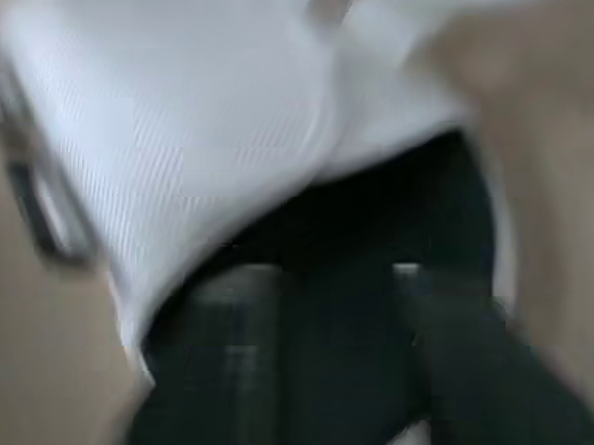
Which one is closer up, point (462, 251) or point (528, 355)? It looks like point (528, 355) is nearer.
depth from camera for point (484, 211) The camera is 13.7 centimeters from point (484, 211).
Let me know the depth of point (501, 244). Somewhere near 13.6 centimeters.
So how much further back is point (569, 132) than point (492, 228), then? Point (569, 132) sits 3.9 centimeters further back.
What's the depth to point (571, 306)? Around 14.2 centimeters.
